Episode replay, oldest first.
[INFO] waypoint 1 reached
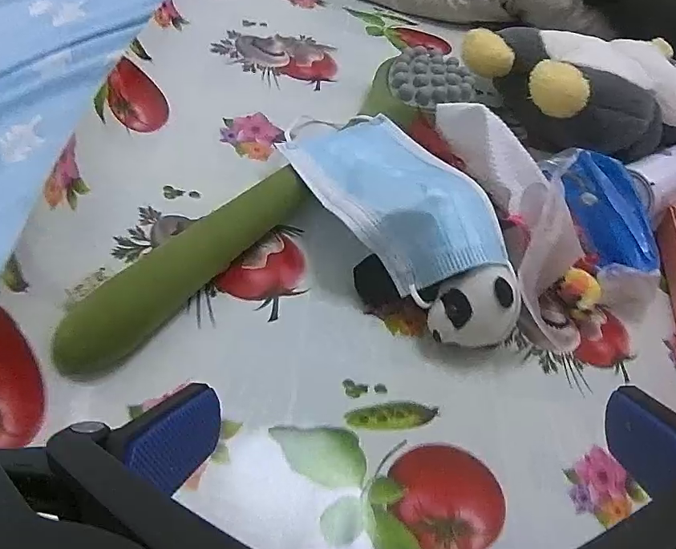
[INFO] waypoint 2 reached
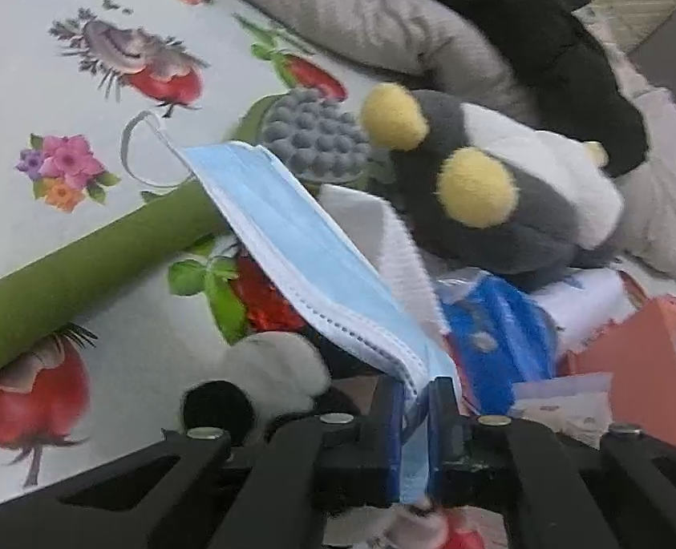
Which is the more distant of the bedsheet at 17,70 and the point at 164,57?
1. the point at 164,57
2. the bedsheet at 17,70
1
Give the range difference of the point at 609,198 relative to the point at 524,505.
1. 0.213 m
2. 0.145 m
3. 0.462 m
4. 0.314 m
3
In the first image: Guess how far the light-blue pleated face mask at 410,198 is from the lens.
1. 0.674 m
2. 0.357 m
2
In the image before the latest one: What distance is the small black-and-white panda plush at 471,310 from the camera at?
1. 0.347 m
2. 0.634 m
1
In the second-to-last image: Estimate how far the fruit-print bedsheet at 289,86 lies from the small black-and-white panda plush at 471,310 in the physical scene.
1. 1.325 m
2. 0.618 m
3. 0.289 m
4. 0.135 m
3
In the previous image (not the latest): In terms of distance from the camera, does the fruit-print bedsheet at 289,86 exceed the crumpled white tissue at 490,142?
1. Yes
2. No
1
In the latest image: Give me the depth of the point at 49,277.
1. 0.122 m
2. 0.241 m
2
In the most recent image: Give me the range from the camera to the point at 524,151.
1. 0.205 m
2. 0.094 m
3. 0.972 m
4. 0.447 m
4
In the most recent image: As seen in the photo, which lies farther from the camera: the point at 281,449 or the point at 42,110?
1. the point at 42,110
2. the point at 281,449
1
